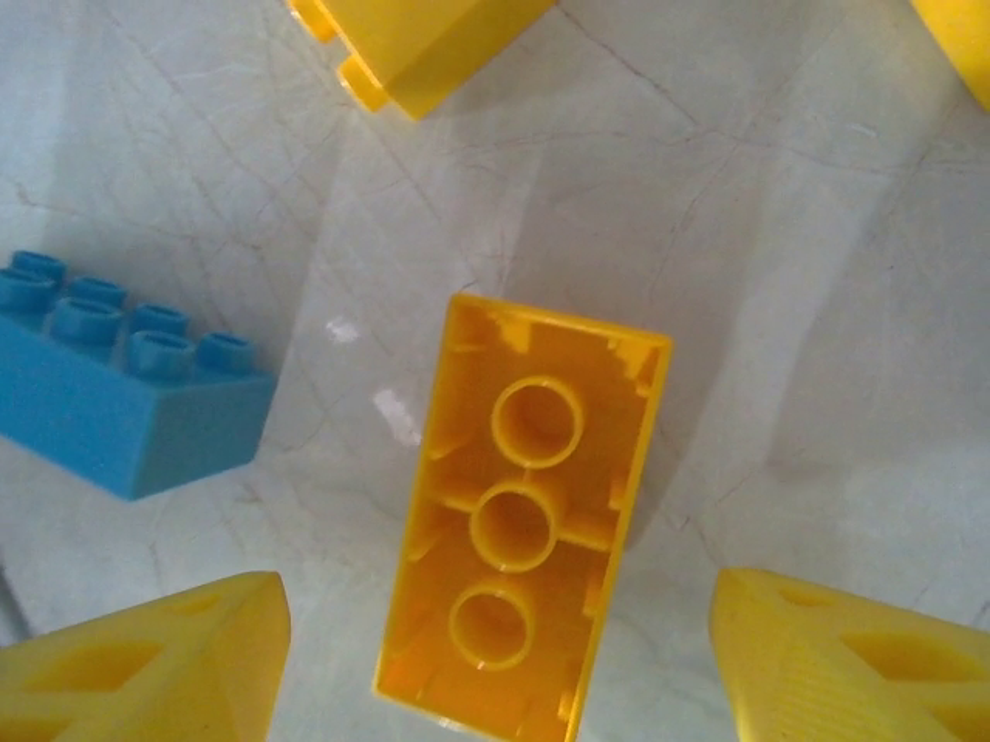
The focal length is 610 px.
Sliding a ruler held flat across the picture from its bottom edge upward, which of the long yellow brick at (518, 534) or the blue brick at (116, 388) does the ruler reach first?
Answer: the long yellow brick
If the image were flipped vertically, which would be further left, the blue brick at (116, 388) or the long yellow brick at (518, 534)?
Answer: the blue brick
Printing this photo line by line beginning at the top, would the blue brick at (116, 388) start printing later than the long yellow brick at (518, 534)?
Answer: no
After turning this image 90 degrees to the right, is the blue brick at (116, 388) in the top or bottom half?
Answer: top
